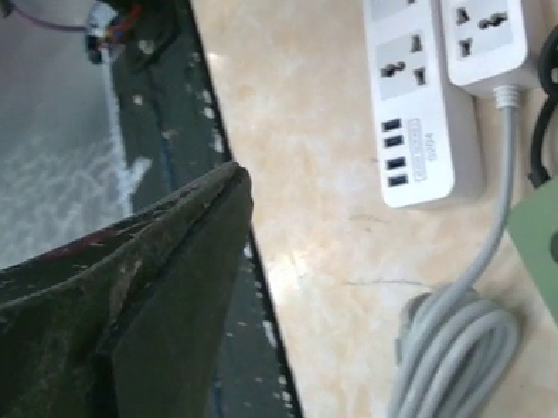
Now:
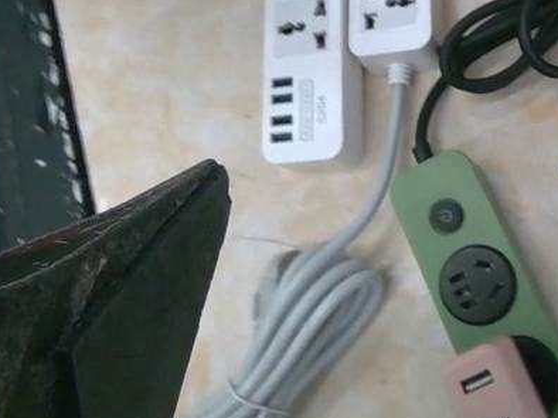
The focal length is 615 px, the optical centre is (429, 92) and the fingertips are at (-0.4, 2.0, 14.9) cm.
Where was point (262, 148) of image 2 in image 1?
[382, 193]
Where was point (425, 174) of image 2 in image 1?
[539, 203]
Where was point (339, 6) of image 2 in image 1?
[433, 38]
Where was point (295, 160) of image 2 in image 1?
[413, 202]
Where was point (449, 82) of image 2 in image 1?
[555, 99]
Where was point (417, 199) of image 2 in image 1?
[535, 230]
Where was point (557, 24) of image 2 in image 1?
out of view
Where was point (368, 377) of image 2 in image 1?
out of view
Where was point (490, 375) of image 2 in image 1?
out of view
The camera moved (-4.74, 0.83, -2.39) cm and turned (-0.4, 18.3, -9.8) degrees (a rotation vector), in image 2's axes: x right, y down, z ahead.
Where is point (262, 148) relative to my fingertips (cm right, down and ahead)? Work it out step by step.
Same point in image 1: (382, 193)
Lens distortion: small
Corrected for the turn = (382, 193) rotated by (0.4, -18.3, 9.8) degrees = (155, 169)
Disparity in x = 155 - 262 = -107 px
Pixels from centre = 155 - 429 = -274 px
Depth = (focal length × move right - pixels from centre × move ahead) / disparity = (615 × (-4.74) - (-274) × (-2.39)) / (-107) = (-2915.1 - 654.86) / (-107) = -3569.96 / (-107) = 33.4 cm
Right of the camera = (x - centre x) × depth / focal length = (262 - 429) × 33.4 / 615 = -9.1 cm
Down from the camera = (y - centre y) × depth / focal length = (148 - 92) × 33.4 / 615 = 3.0 cm
From the fingertips = (right, down, depth) - fingertips = (-9.1, 3.0, 33.4) - (-0.4, 2.0, 14.9) = (-8.7, 1.0, 18.5) cm
Is that point where the fingertips would close? no
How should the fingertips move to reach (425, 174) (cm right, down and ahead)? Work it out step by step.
Same point in image 1: (539, 203)
Lens distortion: small
Corrected for the turn = (539, 203) rotated by (0.4, -18.3, 9.8) degrees = (322, 199)
Disparity in x = 322 - 425 = -103 px
Pixels from centre = 322 - 429 = -107 px
Depth = (focal length × move right - pixels from centre × move ahead) / disparity = (615 × (-4.74) - (-107) × (-2.39)) / (-103) = (-2915.1 - 255.73) / (-103) = -3170.83 / (-103) = 30.8 cm
Right of the camera = (x - centre x) × depth / focal length = (425 - 429) × 30.8 / 615 = -0.2 cm
Down from the camera = (y - centre y) × depth / focal length = (174 - 92) × 30.8 / 615 = 4.1 cm
From the fingertips = (right, down, depth) - fingertips = (-0.2, 4.1, 30.8) - (-0.4, 2.0, 14.9) = (0.2, 2.1, 15.9) cm
Is that point where the fingertips would close? no
